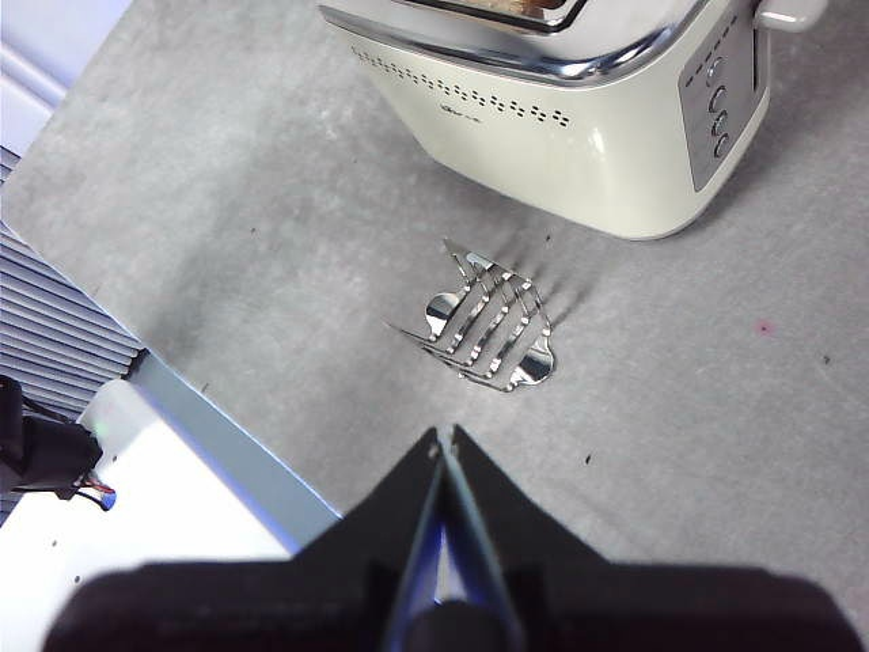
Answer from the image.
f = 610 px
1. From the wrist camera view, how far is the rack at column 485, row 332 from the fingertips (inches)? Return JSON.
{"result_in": 12.9}
